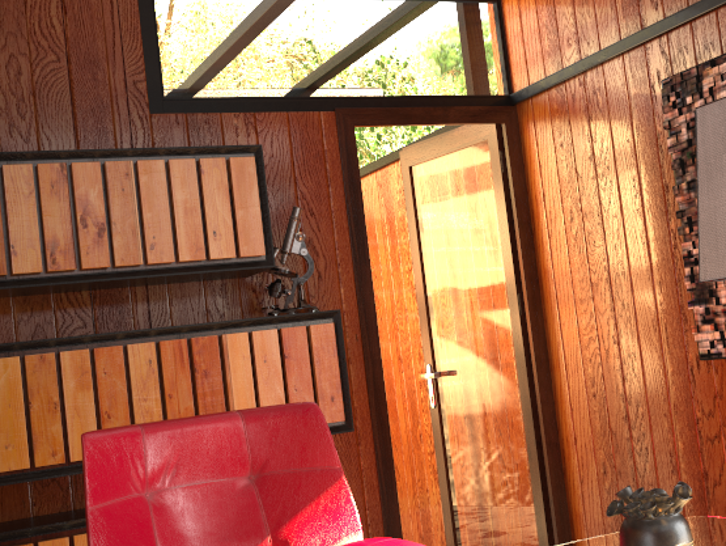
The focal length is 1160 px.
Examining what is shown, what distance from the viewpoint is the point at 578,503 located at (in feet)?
13.9

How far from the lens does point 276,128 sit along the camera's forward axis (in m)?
4.03

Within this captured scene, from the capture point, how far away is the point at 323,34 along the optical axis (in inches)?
164

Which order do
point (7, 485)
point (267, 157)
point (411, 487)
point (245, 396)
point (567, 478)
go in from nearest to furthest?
1. point (7, 485)
2. point (245, 396)
3. point (267, 157)
4. point (567, 478)
5. point (411, 487)

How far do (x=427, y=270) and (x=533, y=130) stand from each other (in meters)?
0.86

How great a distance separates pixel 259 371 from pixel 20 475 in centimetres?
74

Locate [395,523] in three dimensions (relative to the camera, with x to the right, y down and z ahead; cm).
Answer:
(11, 87, 403)

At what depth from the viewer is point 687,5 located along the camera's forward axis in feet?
11.3

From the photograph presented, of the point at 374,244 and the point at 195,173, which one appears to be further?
the point at 374,244

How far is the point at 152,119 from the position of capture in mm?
3871

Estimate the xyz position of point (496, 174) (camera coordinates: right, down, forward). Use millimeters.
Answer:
(517, -380, 4462)

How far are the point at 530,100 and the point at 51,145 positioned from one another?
172 cm

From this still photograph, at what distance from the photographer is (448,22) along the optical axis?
14.3 feet

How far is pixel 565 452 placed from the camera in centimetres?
428

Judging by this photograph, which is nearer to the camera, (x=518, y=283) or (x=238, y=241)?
(x=238, y=241)

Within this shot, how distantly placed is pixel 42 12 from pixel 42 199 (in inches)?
28.8

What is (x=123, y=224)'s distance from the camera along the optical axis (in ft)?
11.4

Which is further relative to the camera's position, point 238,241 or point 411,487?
point 411,487

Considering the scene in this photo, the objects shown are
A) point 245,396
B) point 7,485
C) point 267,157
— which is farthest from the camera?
point 267,157

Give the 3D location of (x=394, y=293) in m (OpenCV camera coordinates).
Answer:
(0.15, 0.10, 5.58)

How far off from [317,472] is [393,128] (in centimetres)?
1057

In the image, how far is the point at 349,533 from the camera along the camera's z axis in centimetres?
262

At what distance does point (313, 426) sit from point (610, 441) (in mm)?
1641
